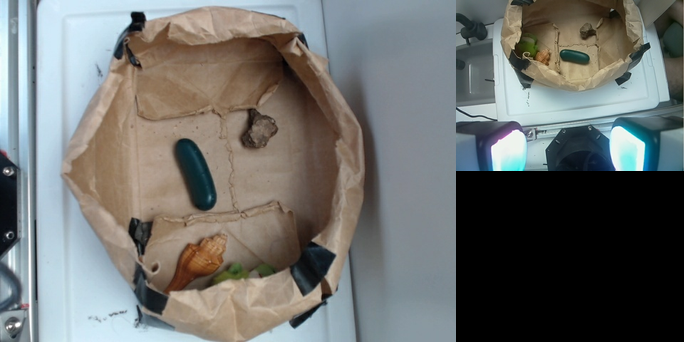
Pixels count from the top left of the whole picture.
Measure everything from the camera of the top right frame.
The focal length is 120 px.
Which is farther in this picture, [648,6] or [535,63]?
[648,6]

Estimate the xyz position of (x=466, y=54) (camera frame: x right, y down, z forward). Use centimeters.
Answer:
(-31.6, -10.6, 35.0)

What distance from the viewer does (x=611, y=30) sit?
30.2 centimetres

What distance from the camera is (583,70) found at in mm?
301

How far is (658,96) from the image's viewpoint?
29.0 cm

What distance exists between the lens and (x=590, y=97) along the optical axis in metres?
0.295

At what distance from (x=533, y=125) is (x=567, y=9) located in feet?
1.015

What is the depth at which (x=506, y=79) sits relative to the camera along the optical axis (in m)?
0.305

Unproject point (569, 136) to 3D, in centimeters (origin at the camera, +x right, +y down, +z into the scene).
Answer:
(1.2, 11.3, 26.8)

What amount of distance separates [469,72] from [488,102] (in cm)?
12.6

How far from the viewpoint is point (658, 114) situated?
29.0cm

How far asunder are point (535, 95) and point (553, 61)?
0.097 metres

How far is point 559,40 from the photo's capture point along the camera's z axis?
308 mm

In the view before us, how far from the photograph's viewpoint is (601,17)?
30.7cm

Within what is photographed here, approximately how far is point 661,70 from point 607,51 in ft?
0.516

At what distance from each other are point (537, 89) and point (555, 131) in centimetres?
11.4

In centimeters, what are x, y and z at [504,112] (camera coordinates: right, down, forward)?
(-15.5, 6.6, 29.7)

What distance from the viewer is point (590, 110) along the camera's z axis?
0.955 ft

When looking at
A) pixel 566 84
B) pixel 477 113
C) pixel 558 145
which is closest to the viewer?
pixel 566 84

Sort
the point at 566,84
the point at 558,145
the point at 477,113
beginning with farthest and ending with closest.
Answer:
the point at 477,113
the point at 558,145
the point at 566,84

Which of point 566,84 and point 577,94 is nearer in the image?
point 566,84

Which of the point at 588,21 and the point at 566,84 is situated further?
the point at 588,21

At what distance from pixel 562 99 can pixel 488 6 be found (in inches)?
12.21
